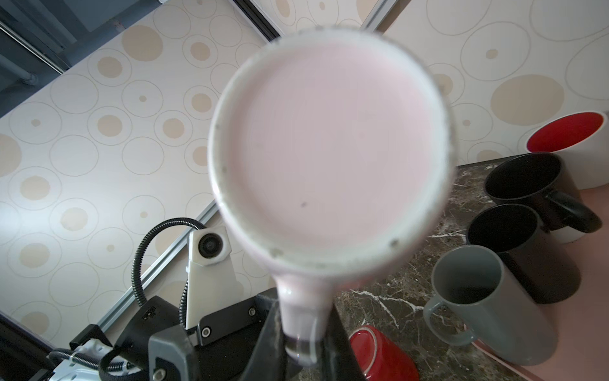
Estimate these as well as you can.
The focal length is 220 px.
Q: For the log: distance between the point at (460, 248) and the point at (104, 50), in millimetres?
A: 955
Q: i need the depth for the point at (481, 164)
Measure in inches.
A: 21.0
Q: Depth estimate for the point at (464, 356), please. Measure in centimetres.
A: 30.6
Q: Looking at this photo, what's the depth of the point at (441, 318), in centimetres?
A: 36.5
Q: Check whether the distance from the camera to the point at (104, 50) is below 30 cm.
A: no
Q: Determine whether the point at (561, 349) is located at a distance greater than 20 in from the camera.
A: no
